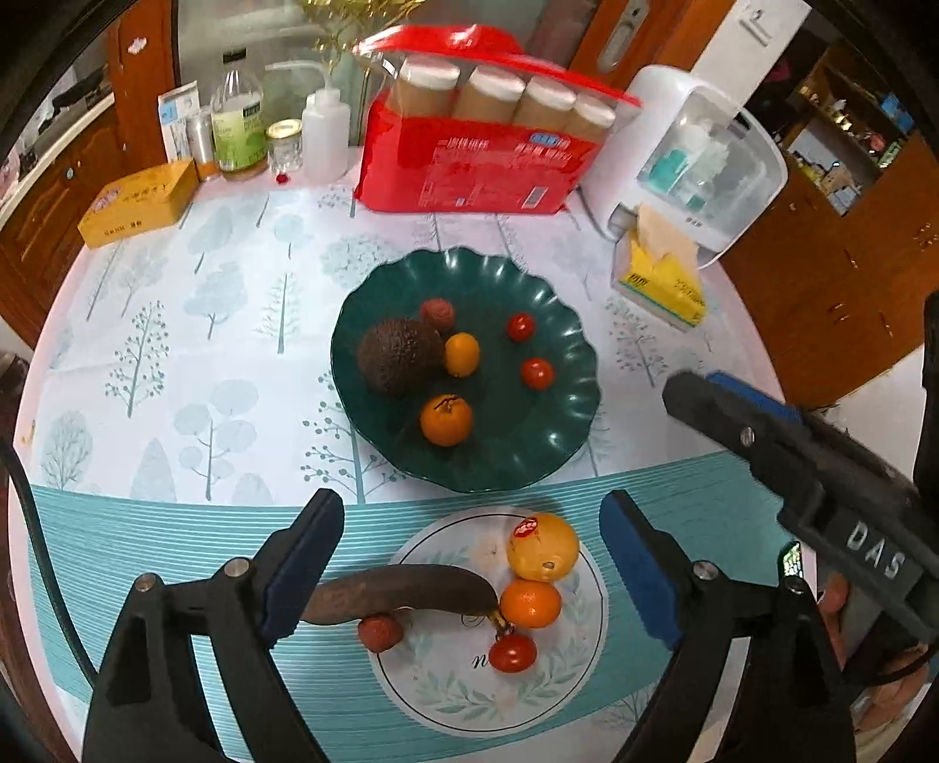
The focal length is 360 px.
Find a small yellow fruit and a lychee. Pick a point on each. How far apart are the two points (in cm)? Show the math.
Small yellow fruit: at (462, 354), depth ≈ 29.0 cm
Lychee: at (439, 314), depth ≈ 30.3 cm
Difference in the image plane ≈ 4.1 cm
Depth difference = 30.3 − 29.0 = 1.3 cm
Distance = √(difference in the image plane² + depth difference²) = √(4.1² + 1.3²) = 4.3 cm
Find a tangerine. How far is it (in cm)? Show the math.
Location: (446, 420)
Opposite edges: (418, 420), (473, 420)
Span in the image = 473 − 418 = 55 px
Actual span ≈ 4.1 cm
Distance = focal length × actual span ÷ span in the image = 360 × 4.1 ÷ 55 = 26.8 cm
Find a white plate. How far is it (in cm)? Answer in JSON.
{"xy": [550, 675], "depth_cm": 23.0}
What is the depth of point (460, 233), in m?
0.398
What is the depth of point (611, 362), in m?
0.375
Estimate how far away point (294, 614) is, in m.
0.070
